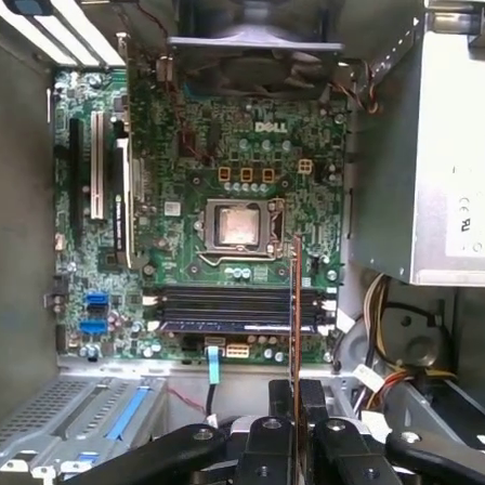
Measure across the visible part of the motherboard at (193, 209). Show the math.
Physical size ≈ 24.4 cm
Edge pixels: (56, 205), (342, 215)
Size in pixels = √((342 − 56)² + (215 − 205)²) = 286 px
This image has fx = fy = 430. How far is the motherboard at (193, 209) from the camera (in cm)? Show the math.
Distance from the camera = focal length × physical size / size in pixels = 430 × 24.4 / 286 = 36.7 cm
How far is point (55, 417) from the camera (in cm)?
30.1
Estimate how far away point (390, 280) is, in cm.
38.0
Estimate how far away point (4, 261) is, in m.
0.30
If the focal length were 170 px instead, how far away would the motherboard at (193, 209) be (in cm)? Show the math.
Distance from the camera = focal length × physical size / size in pixels = 170 × 24.4 / 286 = 14.5 cm
